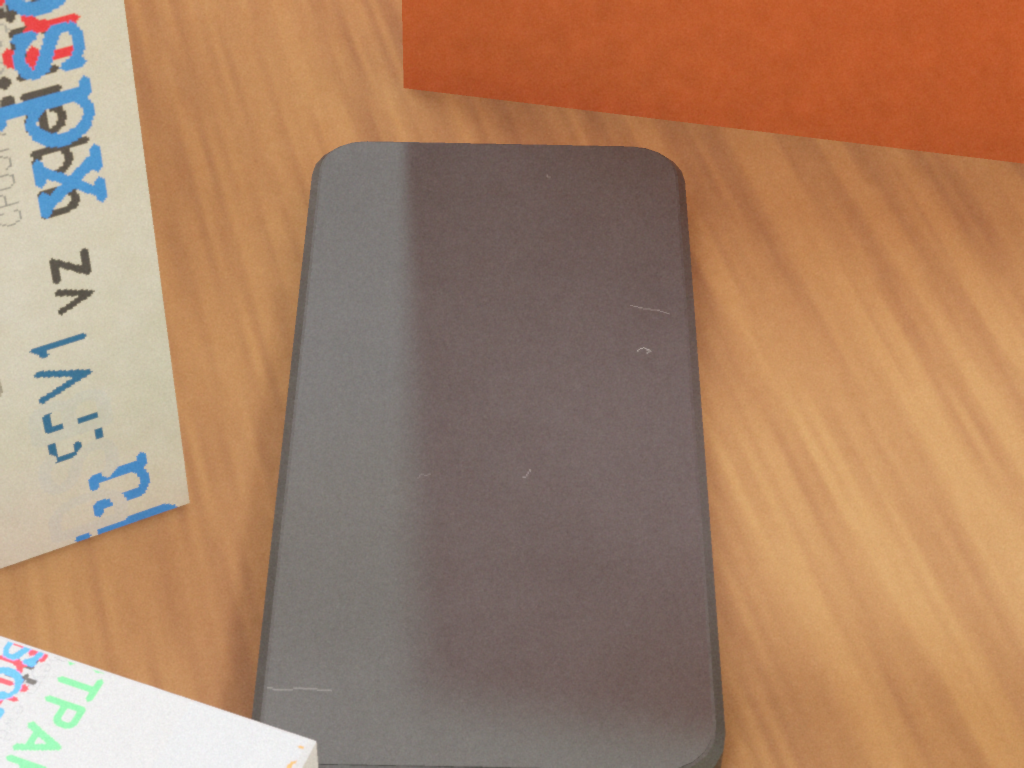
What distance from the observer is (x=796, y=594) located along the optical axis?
347mm

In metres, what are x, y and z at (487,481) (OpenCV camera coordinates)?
(-0.004, 0.016, 0.352)

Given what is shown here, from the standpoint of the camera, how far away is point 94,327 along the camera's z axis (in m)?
0.322

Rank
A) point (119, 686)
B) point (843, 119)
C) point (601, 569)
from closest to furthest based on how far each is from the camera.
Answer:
point (119, 686)
point (601, 569)
point (843, 119)

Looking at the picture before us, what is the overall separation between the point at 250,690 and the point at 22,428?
0.172 feet

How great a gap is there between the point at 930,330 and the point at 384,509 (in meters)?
0.108

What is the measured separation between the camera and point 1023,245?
0.407 metres

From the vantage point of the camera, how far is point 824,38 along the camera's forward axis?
411mm

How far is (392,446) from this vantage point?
35.7 centimetres

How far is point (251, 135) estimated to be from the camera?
0.425 m

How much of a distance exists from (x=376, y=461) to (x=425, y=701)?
4.8 cm

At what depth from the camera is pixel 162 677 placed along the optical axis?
33.4 centimetres

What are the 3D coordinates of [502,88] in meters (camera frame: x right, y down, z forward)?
(-0.002, -0.058, 0.432)

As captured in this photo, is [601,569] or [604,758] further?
[601,569]

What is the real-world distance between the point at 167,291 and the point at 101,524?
2.29 inches

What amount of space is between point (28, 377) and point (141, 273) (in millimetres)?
23

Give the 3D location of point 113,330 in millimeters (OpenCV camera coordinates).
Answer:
(-59, -8, 324)

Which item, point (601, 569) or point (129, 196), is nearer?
point (129, 196)

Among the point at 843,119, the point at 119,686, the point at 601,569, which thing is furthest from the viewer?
the point at 843,119

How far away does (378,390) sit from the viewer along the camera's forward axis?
0.366 metres

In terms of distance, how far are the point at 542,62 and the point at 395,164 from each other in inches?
1.57

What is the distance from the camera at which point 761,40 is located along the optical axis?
0.413m
